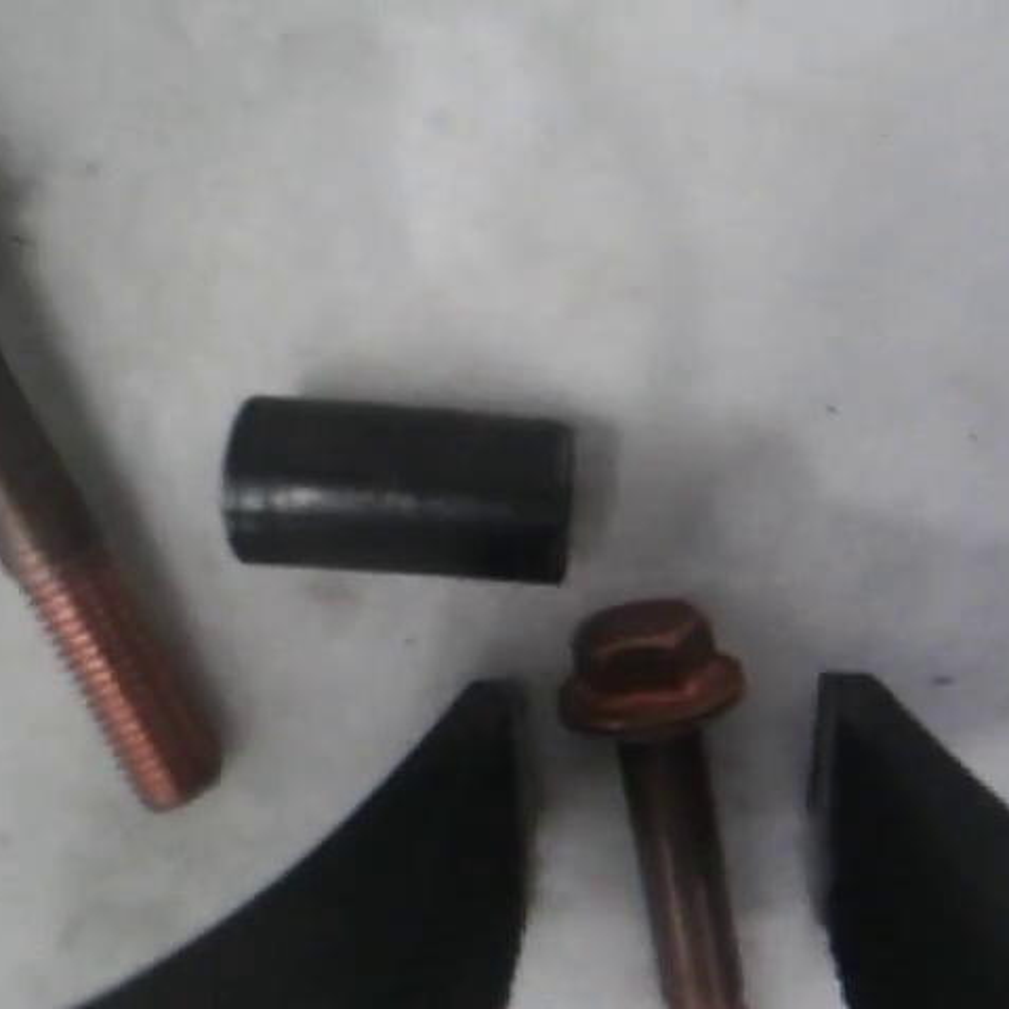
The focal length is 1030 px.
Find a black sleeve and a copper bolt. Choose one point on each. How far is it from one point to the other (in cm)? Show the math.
Black sleeve: pixel (394, 492), depth ≈ 9.9 cm
Copper bolt: pixel (686, 875), depth ≈ 11.2 cm
Difference in the image plane ≈ 5.0 cm
Depth difference = 11.2 − 9.9 = 1.3 cm
Straight-line distance = √(difference in the image plane² + depth difference²) = √(5.0² + 1.3²) = 5.2 cm
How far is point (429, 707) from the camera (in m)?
0.12
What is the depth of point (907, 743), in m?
0.10
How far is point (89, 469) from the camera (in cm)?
11.2
